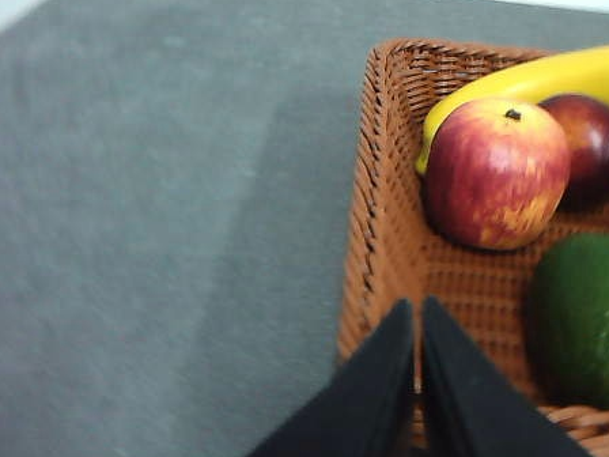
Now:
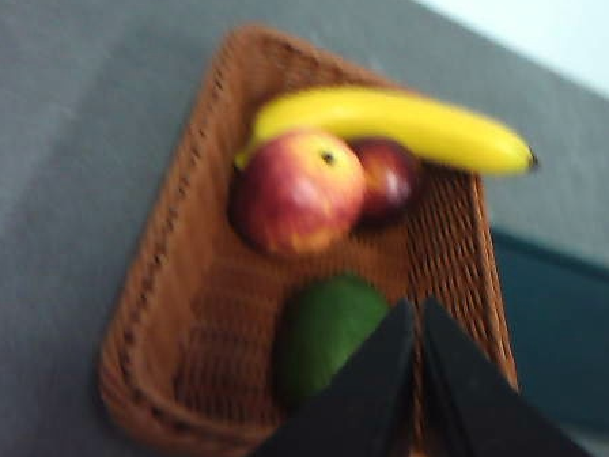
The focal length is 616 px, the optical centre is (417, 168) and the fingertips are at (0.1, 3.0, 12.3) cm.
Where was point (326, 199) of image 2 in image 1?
[529, 156]
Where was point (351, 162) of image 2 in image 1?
[543, 116]
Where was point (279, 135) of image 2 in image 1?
[454, 110]
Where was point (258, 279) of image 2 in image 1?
[482, 279]
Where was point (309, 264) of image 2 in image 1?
[531, 252]
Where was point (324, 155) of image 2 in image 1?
[510, 114]
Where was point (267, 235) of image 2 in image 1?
[475, 220]
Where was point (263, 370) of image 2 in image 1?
[524, 373]
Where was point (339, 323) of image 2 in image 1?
[600, 277]
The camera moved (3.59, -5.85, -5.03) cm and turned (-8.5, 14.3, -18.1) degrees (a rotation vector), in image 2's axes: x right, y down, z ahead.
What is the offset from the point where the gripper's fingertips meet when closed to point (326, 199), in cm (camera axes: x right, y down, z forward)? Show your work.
Same point in image 1: (529, 156)
Lens distortion: small
Corrected for the turn = (529, 156) rotated by (8.5, -14.3, 18.1) degrees = (389, 77)
Parallax in y = 77 - 199 = -122 px
Pixels from centre = 77 - 168 = -91 px
Depth = (focal length · move down - pixels from centre · move ahead) / parallax = (616 · (-5.85) - (-91) · (-5.03)) / (-122) = (-3603.6 - 457.73) / (-122) = -4061.33 / (-122) = 33.3 cm
Right of the camera = (x - centre x) · depth / focal length = (326 - 417) · 33.3 / 616 = -4.9 cm
Down from the camera = (y - centre y) · depth / focal length = (199 - 168) · 33.3 / 616 = 1.7 cm
From the fingertips = (right, down, depth) - fingertips = (-4.9, 1.7, 33.3) - (0.1, 3.0, 12.3) = (-5.0, -1.3, 21.0) cm
Between the fingers? no
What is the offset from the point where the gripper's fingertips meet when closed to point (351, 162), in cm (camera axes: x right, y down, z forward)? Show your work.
Same point in image 1: (543, 116)
Lens distortion: small
Corrected for the turn = (543, 116) rotated by (8.5, -14.3, 18.1) degrees = (415, 43)
Parallax in y = 43 - 162 = -119 px
Pixels from centre = 43 - 168 = -125 px
Depth = (focal length · move down - pixels from centre · move ahead) / parallax = (616 · (-5.85) - (-125) · (-5.03)) / (-119) = (-3603.6 - 628.75) / (-119) = -4232.35 / (-119) = 35.6 cm
Right of the camera = (x - centre x) · depth / focal length = (351 - 417) · 35.6 / 616 = -3.8 cm
Down from the camera = (y - centre y) · depth / focal length = (162 - 168) · 35.6 / 616 = -0.3 cm
From the fingertips = (right, down, depth) - fingertips = (-3.8, -0.3, 35.6) - (0.1, 3.0, 12.3) = (-3.9, -3.3, 23.3) cm
Between the fingers? no
